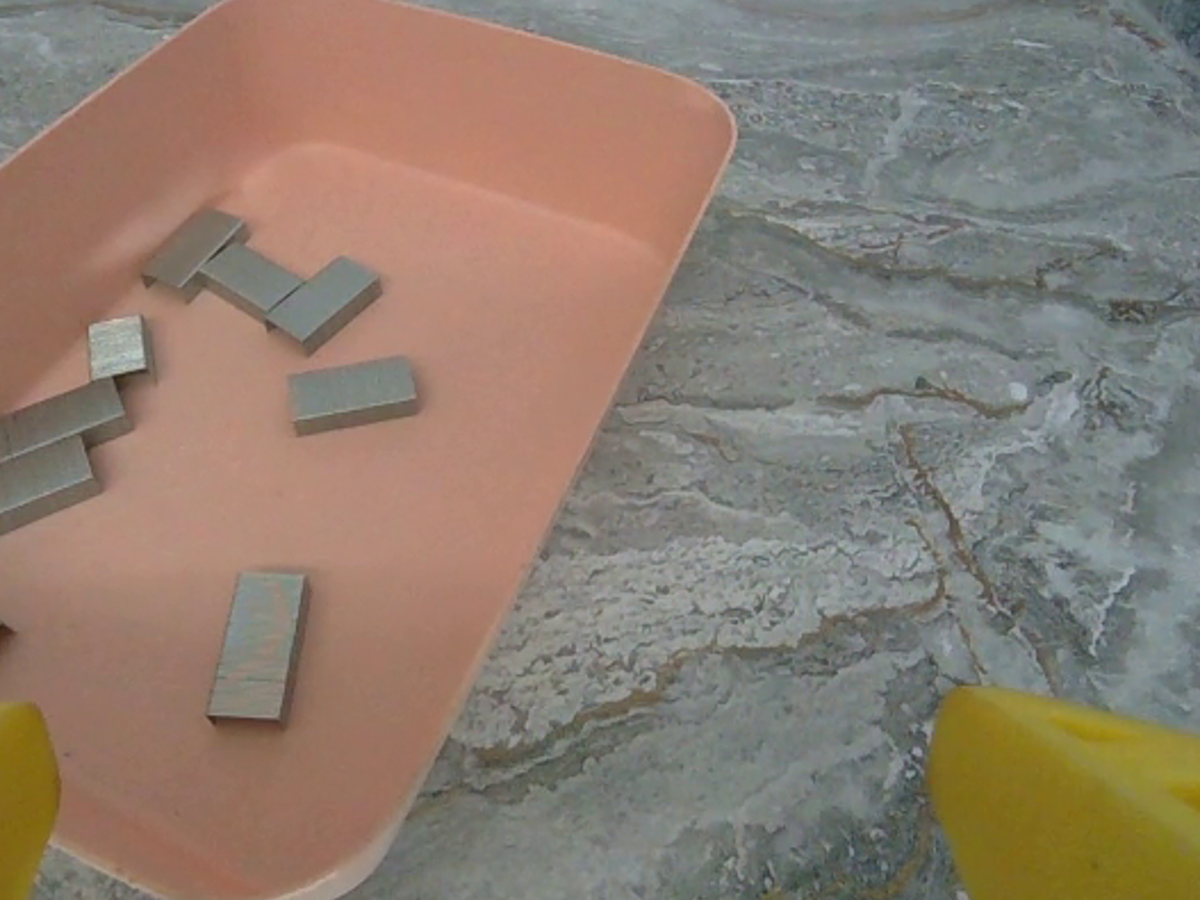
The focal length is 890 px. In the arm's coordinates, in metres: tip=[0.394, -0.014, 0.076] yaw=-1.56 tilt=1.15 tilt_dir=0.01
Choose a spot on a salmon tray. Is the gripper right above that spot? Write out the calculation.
Salmon tray: pixel (663, 83)
Spot straight below the gripper: (492, 877)
Offset right in the image ≈ 0.041 m
Offset up in the image ≈ 0.148 m
Image right, in the arm's axes = (cos(yaw), sin(yaw)) = (cos(-1.56), sin(-1.56)) = (0.011, -1.000)
Image up, in the arm's axes = (-sin(yaw), cos(yaw)) = (1.000, 0.011)
Move = offset right × image right + offset up × image up = 0.041 × (0.011, -1.000) + 0.148 × (1.000, 0.011) = (0.148, -0.039) m
New position = tip + move = (0.394, -0.014) + (0.148, -0.039) = (0.542, -0.053) m
Length of the move = √(0.148² + (-0.039)²) = 0.153 m
Lined up (within 0.02 m)? 0.153 ≥ 0.02, so no
